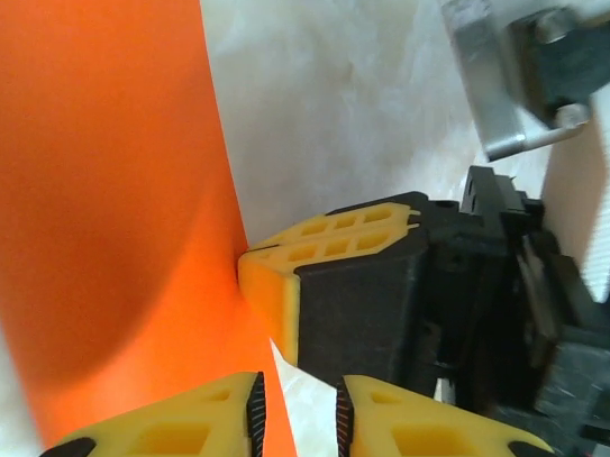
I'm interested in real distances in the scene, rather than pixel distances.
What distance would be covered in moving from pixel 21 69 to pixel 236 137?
70mm

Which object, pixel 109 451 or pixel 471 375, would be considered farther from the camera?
pixel 471 375

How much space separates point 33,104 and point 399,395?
0.119m

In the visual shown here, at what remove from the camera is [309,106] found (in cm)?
18.7

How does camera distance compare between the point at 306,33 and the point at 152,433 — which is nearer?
the point at 152,433

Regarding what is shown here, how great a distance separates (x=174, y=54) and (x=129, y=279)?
0.075 m

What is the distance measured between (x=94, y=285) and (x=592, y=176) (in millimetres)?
138

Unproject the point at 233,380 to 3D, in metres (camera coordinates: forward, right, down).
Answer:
(0.085, -0.014, 0.029)

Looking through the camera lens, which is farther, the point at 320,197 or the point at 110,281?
the point at 320,197

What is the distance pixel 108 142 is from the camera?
0.133 metres

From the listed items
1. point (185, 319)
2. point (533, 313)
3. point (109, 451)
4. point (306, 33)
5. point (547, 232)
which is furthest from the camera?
point (306, 33)

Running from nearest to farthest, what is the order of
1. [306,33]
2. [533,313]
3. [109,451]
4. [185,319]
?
[109,451]
[533,313]
[185,319]
[306,33]

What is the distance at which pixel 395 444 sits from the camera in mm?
65

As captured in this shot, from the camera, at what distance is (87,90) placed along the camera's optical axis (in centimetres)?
12.8

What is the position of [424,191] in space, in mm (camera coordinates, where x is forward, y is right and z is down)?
(246, 66, -21)

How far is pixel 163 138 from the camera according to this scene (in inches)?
5.70

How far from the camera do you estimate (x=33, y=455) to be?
4.83 inches

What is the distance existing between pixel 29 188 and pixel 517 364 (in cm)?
13.7

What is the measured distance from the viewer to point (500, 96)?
0.333 feet

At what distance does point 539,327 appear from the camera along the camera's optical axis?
97 millimetres

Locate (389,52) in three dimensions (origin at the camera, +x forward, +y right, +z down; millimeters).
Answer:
(221, 42, -88)

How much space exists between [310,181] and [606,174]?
0.368ft

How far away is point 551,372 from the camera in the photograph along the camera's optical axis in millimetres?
92
